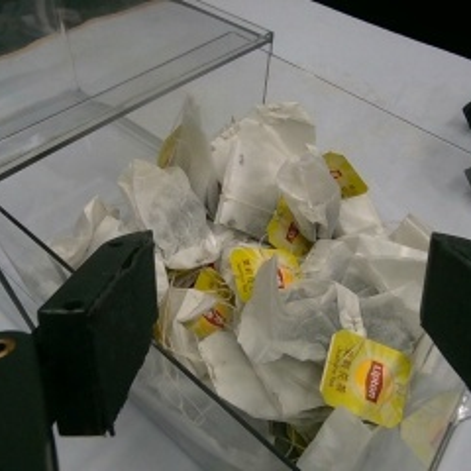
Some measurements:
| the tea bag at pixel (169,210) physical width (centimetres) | 2.7 |
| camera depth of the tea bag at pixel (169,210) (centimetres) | 18.7 |
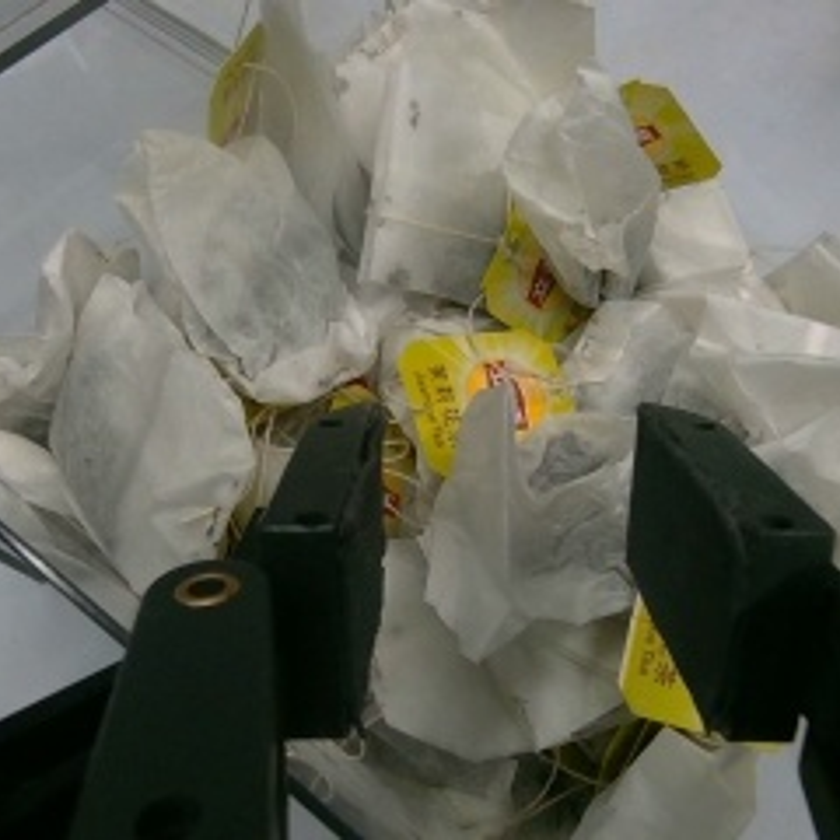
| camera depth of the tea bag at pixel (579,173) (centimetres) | 12.7 |
